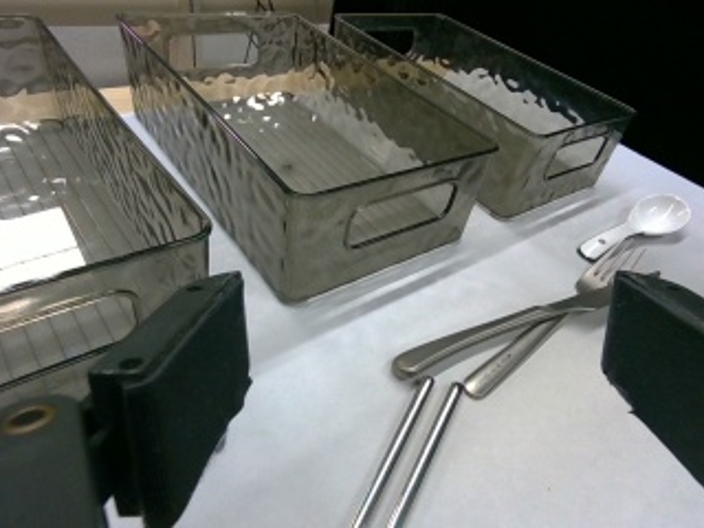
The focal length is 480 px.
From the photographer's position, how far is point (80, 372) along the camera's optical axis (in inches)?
7.76

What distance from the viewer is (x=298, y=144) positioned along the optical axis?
16.32 inches

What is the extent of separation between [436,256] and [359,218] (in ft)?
0.20

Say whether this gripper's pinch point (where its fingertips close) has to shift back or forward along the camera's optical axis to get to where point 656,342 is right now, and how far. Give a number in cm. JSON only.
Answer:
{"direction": "back", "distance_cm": 3.6}

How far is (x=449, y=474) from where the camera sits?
0.21 m

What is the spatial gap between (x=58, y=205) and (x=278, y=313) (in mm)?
157

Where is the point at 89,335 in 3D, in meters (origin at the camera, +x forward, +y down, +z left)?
(0.236, 0.034, 0.125)

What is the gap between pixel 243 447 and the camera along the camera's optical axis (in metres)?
0.21

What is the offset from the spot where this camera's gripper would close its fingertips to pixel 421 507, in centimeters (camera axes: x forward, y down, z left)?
(8.8, 9.6, -1.1)

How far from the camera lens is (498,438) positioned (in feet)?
0.75

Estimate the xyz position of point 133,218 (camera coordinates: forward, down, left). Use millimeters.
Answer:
(293, -27, 129)

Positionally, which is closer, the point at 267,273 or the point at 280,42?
the point at 267,273

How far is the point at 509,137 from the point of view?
13.51 inches

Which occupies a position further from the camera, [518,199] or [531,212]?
[531,212]

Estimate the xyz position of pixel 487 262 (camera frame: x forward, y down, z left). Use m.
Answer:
(0.333, -0.001, -0.097)

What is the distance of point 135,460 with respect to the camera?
0.07m

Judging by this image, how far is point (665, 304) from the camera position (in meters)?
0.07

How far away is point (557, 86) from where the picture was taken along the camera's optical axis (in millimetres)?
460

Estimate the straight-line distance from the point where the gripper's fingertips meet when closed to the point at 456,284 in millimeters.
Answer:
206

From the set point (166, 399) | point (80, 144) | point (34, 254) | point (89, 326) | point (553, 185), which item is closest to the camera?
point (166, 399)

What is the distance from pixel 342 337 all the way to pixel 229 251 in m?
0.09

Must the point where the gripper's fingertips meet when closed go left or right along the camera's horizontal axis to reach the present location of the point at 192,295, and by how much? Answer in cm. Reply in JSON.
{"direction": "left", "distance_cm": 4.7}

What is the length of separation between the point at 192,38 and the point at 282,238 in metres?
0.26

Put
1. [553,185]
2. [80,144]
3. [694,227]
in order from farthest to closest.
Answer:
[694,227]
[553,185]
[80,144]

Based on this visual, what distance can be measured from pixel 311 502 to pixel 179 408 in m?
0.15

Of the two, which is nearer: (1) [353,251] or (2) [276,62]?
(1) [353,251]

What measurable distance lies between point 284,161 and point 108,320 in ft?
0.64
